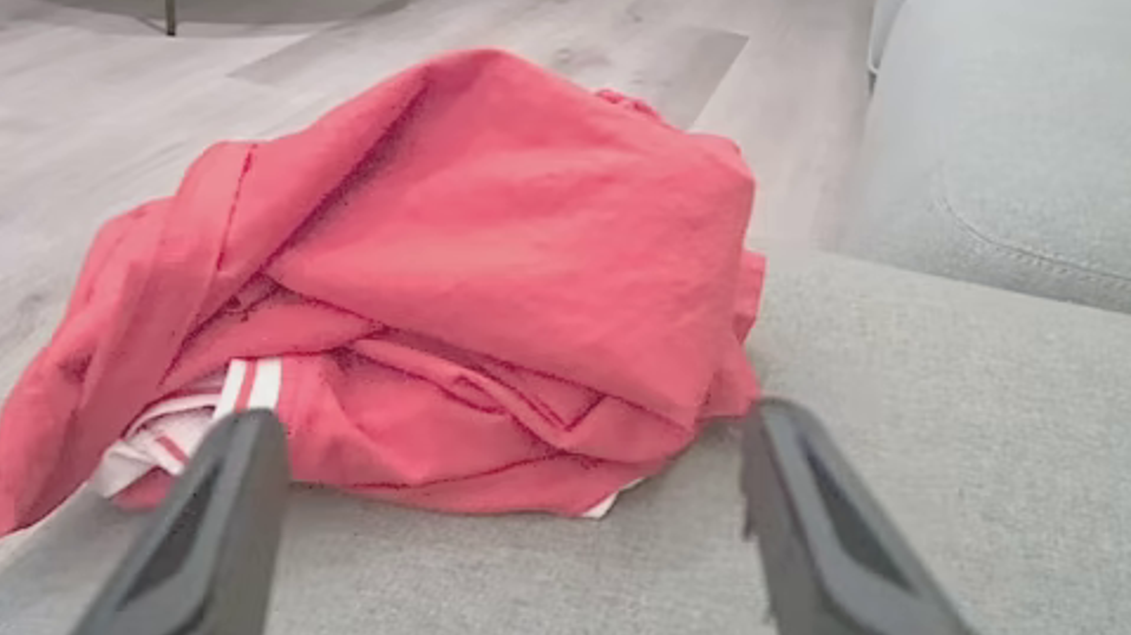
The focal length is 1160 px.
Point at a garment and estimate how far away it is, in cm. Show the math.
Location: (437, 277)
Opposite edges: (362, 94), (375, 500)
Apparent size = √((375 − 362)² + (500 − 94)²) = 406 px
True size ≈ 12.2 cm
Distance = focal length × true size ÷ apparent size = 1160 × 12.2 ÷ 406 = 34.9 cm
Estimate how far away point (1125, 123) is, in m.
0.796
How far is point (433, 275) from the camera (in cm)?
33.2
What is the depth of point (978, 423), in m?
0.389
